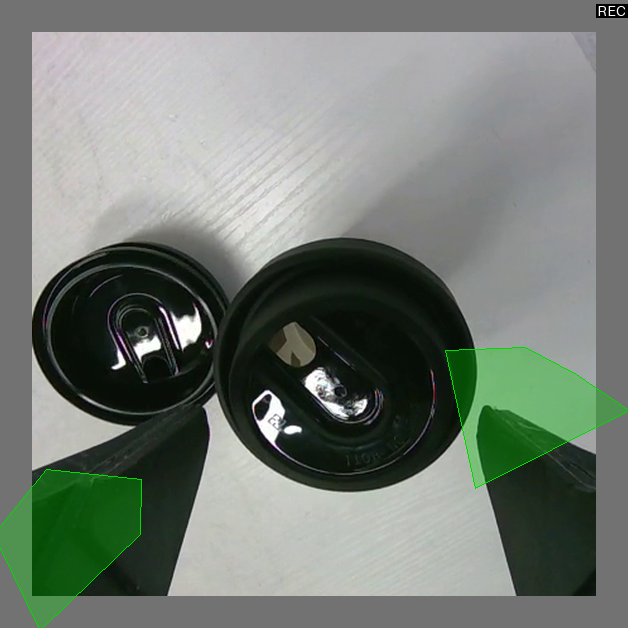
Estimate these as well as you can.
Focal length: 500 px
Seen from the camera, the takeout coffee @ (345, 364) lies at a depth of 158 mm.
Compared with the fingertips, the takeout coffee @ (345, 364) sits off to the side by 4 mm to the right.
